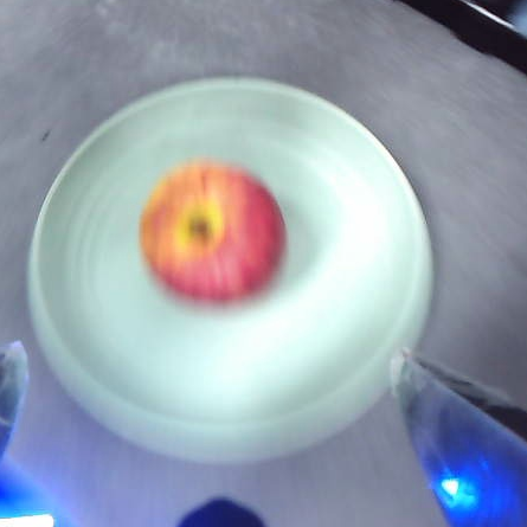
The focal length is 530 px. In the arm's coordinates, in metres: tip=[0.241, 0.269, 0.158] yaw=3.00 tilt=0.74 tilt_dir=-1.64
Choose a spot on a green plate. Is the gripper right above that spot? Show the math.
Green plate: at (255, 379)
Where the gripper would land: (228, 413)
Gap right in the image: about 0.014 m
Gap up in the image: about 0.017 m
Image right, in the arm's axes = (cos(yaw), sin(yaw)) = (cos(3.00), sin(3.00)) = (-0.990, 0.141)
Image up, in the arm's axes = (-sin(yaw), cos(yaw)) = (-0.141, -0.990)
Move = gap right * image right + gap up * image up = 0.014 * (-0.990, 0.141) + 0.017 * (-0.141, -0.990) = (-0.016, -0.015) m
Goal = tip + move = (0.241, 0.269) + (-0.016, -0.015) = (0.225, 0.254) m
Distance to move = sqrt((-0.016)^2 + (-0.015)^2) = 0.022 m
Lined up (within 0.02 m)? 0.022 >= 0.02, so no
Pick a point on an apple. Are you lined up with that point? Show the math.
Apple: at (212, 226)
Where the gripper would land: (228, 413)
Gap right in the image: about -0.005 m
Gap up in the image: about 0.072 m
Image right, in the arm's axes = (cos(yaw), sin(yaw)) = (cos(3.00), sin(3.00)) = (-0.990, 0.141)
Image up, in the arm's axes = (-sin(yaw), cos(yaw)) = (-0.141, -0.990)
Move = gap right * image right + gap up * image up = -0.005 * (-0.990, 0.141) + 0.072 * (-0.141, -0.990) = (-0.005, -0.072) m
Goal = tip + move = (0.241, 0.269) + (-0.005, -0.072) = (0.236, 0.197) m
Distance to move = sqrt((-0.005)^2 + (-0.072)^2) = 0.072 m
Lined up (within 0.02 m)? 0.072 >= 0.02, so no
